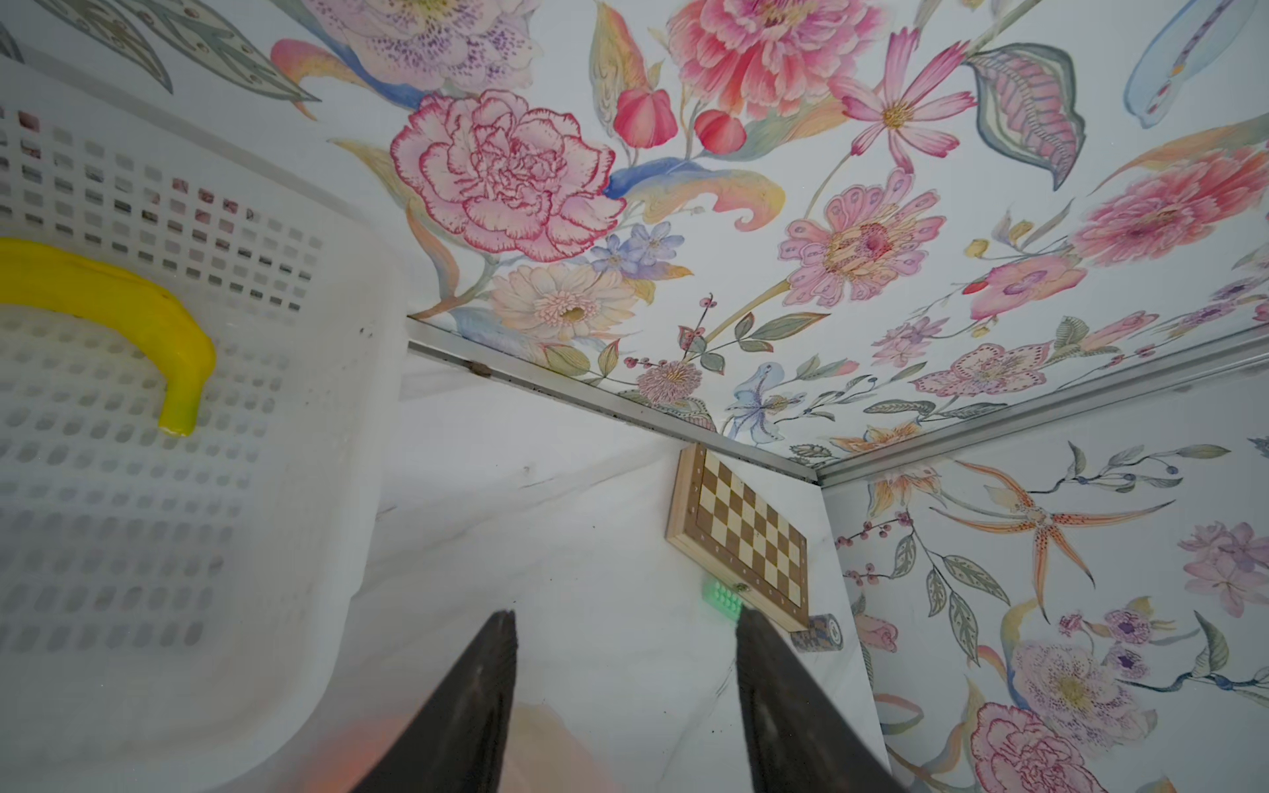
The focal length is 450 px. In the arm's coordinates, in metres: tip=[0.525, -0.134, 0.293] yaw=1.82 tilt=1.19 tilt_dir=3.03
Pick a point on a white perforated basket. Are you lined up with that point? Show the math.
White perforated basket: at (182, 554)
Going straight down, the gripper lands at: (330, 681)
Error right in the image ≈ -0.091 m
Error up in the image ≈ 0.054 m
Image right, in the arm's axes = (cos(yaw), sin(yaw)) = (cos(1.82), sin(1.82)) = (-0.247, 0.969)
Image up, in the arm's axes = (-sin(yaw), cos(yaw)) = (-0.969, -0.247)
Move = error right × image right + error up × image up = -0.091 × (-0.247, 0.969) + 0.054 × (-0.969, -0.247) = (-0.030, -0.102) m
Target = tip + move = (0.525, -0.134) + (-0.030, -0.102) = (0.495, -0.236) m
Distance to move = √((-0.030)² + (-0.102)²) = 0.106 m
Lined up (within 0.02 m)? 0.106 ≥ 0.02, so no
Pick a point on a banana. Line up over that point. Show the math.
Banana: at (174, 345)
Going straight down, the gripper lands at: (330, 681)
Error right in the image ≈ -0.137 m
Error up in the image ≈ 0.151 m
Image right, in the arm's axes = (cos(yaw), sin(yaw)) = (cos(1.82), sin(1.82)) = (-0.247, 0.969)
Image up, in the arm's axes = (-sin(yaw), cos(yaw)) = (-0.969, -0.247)
Move = error right × image right + error up × image up = -0.137 × (-0.247, 0.969) + 0.151 × (-0.969, -0.247) = (-0.112, -0.170) m
Target = tip + move = (0.525, -0.134) + (-0.112, -0.170) = (0.413, -0.304) m
Distance to move = √((-0.112)² + (-0.170)²) = 0.204 m
Lined up to begin with (within 0.02 m)? 0.204 ≥ 0.02, so no
